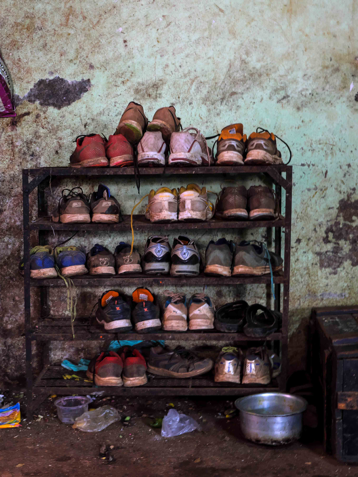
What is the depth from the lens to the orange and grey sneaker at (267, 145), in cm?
295.3
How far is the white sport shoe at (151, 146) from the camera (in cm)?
294.3
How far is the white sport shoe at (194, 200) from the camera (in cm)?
297.9
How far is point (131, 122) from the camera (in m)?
3.04
